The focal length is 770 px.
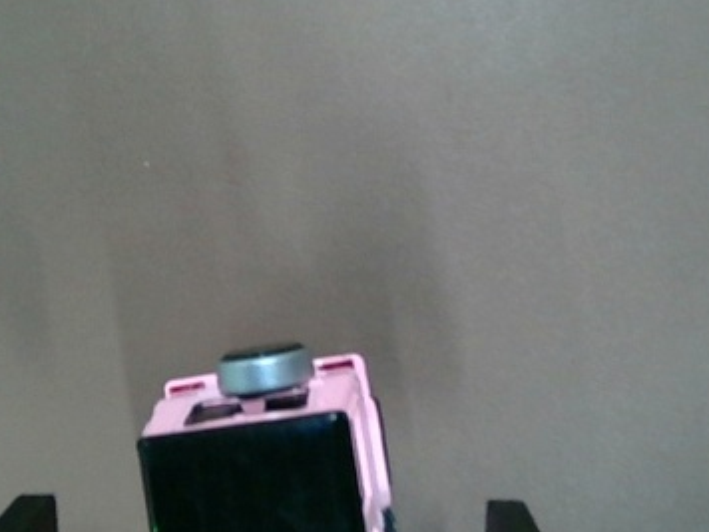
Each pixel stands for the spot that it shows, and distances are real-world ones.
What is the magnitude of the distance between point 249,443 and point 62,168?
0.323ft

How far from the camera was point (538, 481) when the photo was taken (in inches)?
7.70

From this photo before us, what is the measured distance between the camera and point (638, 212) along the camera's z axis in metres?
0.195

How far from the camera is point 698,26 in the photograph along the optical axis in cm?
19.5

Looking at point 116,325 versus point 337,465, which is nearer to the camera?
point 337,465

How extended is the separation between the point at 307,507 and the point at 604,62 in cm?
13.1

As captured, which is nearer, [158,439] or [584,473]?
[158,439]

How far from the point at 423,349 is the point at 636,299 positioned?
0.180 ft

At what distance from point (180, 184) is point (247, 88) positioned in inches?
1.19

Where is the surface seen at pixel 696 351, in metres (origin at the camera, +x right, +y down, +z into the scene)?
(0.085, 0.021, 0.195)

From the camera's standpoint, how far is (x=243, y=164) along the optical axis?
19.6cm

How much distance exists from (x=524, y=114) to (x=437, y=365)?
0.067m

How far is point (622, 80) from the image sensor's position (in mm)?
195

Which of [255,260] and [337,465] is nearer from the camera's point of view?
[337,465]

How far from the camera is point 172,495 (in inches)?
5.55

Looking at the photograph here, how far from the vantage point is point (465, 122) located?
0.196 metres

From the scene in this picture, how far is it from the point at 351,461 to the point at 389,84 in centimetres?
9.9

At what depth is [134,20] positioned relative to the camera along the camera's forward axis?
0.644ft

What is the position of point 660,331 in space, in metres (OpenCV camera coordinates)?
(0.076, 0.016, 0.195)

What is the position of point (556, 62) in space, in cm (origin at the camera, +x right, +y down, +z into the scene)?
(5.1, -5.2, 19.5)

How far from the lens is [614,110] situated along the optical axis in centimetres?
19.5
